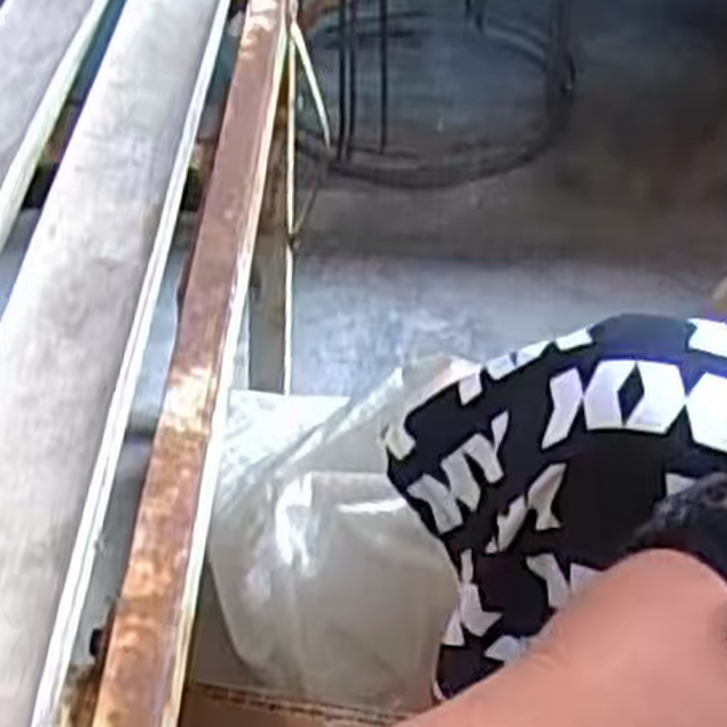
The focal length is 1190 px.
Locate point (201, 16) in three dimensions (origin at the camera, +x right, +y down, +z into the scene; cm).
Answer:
(-9.2, -19.7, 65.3)

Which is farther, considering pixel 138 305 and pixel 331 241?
pixel 331 241

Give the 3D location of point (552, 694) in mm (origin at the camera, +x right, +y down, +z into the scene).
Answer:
(39, 67, 262)

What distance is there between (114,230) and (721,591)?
0.322 metres

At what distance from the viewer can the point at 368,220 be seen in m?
1.176

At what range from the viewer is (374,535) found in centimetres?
70.1

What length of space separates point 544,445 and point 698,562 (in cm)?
11.1

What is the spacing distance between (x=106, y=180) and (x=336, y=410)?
14.74 inches

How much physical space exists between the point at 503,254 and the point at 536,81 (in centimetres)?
28.3

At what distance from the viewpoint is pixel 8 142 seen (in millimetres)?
550

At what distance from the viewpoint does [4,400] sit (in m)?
0.446

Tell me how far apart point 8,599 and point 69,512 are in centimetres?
3.6

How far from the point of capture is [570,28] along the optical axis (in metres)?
1.407

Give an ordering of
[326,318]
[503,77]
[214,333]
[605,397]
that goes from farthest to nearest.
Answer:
[503,77] > [326,318] > [214,333] > [605,397]

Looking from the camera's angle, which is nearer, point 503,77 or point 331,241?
point 331,241

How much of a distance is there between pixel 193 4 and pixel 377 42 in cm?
77.9

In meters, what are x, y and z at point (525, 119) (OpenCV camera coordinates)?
(0.176, -0.266, 1.288)

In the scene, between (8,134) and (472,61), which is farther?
(472,61)

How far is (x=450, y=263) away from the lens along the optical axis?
3.714 ft

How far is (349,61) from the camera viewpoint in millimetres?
1386

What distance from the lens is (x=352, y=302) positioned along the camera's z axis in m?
1.077

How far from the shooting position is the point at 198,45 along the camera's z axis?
0.630 m

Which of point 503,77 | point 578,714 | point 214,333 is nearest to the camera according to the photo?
point 578,714
